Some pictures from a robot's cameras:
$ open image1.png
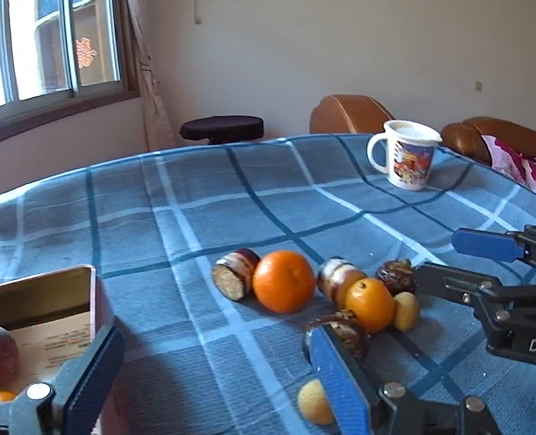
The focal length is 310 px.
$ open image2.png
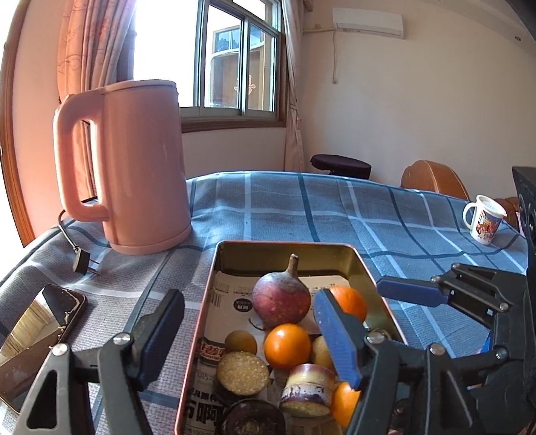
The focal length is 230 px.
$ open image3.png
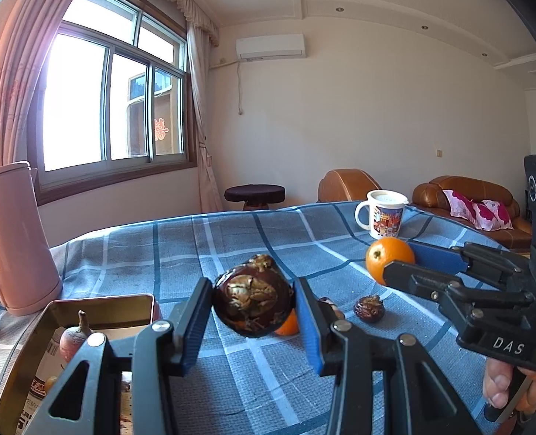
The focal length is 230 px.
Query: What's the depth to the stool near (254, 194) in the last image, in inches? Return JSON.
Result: {"answer_in": 82.5}
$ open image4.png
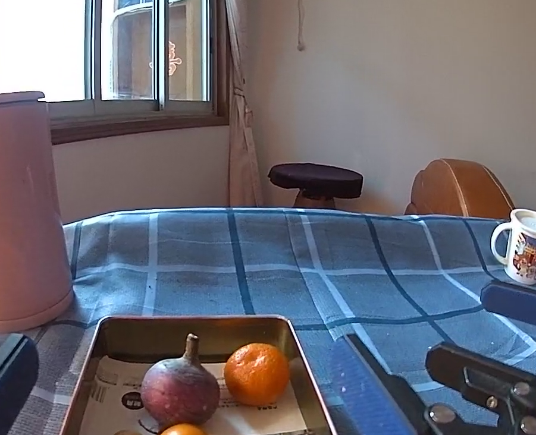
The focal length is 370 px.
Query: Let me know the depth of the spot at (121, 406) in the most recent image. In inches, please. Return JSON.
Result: {"answer_in": 8.5}
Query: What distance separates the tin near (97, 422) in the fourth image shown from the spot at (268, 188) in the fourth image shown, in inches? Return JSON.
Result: {"answer_in": 100.0}
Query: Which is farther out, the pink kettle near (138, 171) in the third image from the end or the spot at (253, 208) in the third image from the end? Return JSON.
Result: {"answer": "spot at (253, 208) in the third image from the end"}
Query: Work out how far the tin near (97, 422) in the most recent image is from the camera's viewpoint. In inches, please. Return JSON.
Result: {"answer_in": 7.7}
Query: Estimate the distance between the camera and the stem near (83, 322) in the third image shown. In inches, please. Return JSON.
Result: {"answer_in": 5.5}
